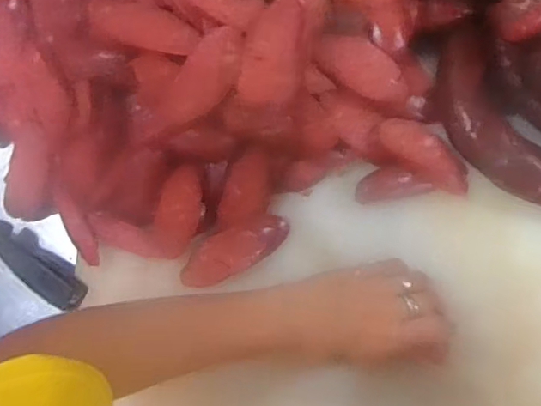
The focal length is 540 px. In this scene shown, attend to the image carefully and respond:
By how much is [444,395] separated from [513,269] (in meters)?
0.120

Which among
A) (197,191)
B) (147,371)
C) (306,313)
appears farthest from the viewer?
(197,191)

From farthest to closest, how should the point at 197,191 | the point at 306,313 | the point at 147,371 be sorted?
the point at 197,191, the point at 306,313, the point at 147,371

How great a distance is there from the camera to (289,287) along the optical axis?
0.434m

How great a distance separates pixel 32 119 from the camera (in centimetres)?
51.0

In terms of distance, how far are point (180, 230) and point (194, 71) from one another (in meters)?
0.138

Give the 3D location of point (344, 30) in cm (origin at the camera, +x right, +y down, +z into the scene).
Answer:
(6.1, -14.2, 45.2)

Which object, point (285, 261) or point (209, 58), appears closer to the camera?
point (209, 58)

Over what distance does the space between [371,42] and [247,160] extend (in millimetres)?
143

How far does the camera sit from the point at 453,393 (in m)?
0.453

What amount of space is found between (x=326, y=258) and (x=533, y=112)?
0.209m

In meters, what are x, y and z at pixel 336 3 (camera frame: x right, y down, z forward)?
(0.053, -0.161, 0.443)

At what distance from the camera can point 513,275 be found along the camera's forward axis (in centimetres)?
44.8

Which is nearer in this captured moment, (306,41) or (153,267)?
(306,41)

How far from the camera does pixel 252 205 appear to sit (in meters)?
0.480

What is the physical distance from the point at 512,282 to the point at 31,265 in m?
0.422

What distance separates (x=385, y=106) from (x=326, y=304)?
0.565 feet

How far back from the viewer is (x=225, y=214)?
0.478 meters

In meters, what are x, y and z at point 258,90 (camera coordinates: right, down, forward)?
(-0.009, -0.089, 0.430)

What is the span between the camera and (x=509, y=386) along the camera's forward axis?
1.444 ft

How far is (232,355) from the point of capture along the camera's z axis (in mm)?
401

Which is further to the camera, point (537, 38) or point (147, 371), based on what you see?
point (537, 38)

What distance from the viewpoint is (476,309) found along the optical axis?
457mm
